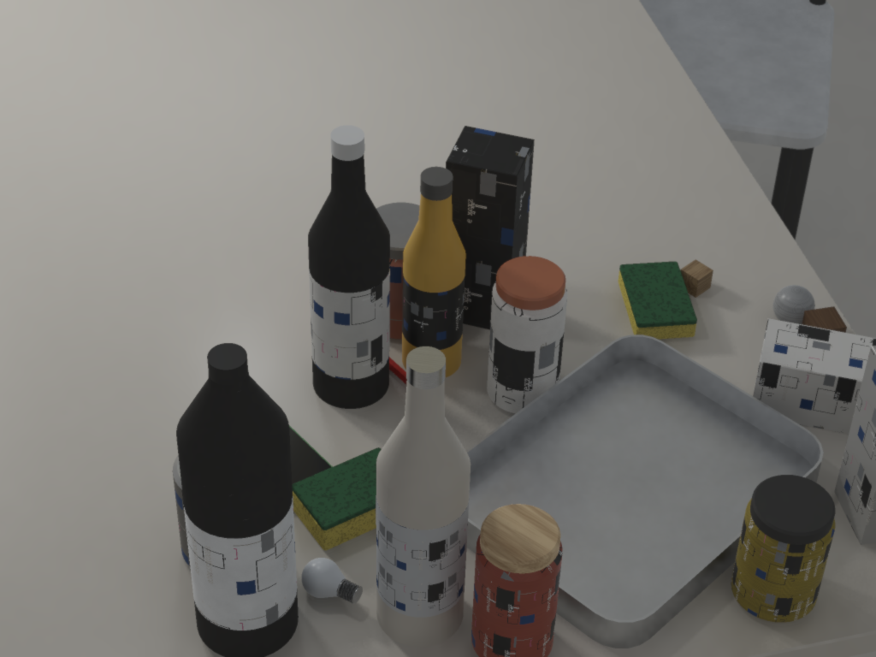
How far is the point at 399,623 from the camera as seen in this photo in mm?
1503

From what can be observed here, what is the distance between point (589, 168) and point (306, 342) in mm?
434

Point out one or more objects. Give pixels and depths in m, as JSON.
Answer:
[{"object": "bottle", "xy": [239, 511], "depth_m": 1.379}, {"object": "ball", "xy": [793, 304], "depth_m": 1.809}]

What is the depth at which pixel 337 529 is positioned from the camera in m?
1.58

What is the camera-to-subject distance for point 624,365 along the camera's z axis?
70.21 inches

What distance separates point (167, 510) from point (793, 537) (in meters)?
0.57

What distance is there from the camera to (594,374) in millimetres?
1761

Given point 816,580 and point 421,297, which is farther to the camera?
point 421,297

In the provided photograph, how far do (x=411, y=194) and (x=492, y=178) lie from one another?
307 mm

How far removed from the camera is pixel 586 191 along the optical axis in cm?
200.3

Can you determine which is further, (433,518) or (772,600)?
(772,600)

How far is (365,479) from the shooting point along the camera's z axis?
5.303 feet

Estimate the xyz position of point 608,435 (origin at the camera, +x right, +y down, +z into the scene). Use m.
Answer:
(0.165, 0.103, 1.710)

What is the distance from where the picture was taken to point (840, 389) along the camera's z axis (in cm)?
168.8

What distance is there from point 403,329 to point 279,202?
301mm

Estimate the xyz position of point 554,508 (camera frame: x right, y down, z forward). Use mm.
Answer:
(108, 167, 1637)

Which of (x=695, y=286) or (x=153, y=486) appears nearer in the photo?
(x=153, y=486)

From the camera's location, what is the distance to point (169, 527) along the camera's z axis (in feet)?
5.29
